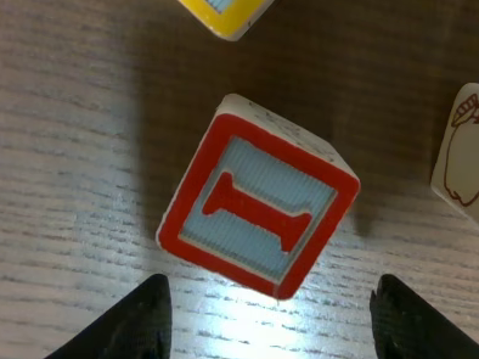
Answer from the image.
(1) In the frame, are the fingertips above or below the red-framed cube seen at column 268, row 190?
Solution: The fingertips appear below the red-framed cube seen at column 268, row 190 in the frame.
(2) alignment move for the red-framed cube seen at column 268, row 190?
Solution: That's 0.1 cm to the right and 3.4 cm up.
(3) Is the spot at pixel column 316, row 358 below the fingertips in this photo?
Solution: Yes.
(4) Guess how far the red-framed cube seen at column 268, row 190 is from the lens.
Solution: 7.4 cm or so.
